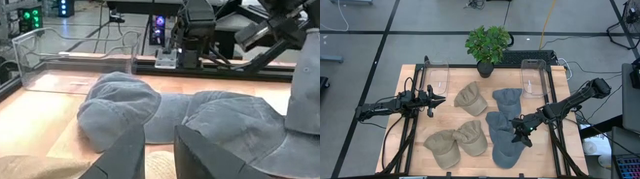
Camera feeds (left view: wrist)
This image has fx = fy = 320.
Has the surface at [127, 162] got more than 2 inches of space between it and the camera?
Yes

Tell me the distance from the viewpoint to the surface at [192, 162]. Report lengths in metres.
0.084 metres

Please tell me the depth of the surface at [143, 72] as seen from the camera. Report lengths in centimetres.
77.0 centimetres

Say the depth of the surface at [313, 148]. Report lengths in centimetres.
42.9 centimetres

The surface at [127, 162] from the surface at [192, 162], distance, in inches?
0.7 inches

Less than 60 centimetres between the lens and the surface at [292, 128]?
Yes

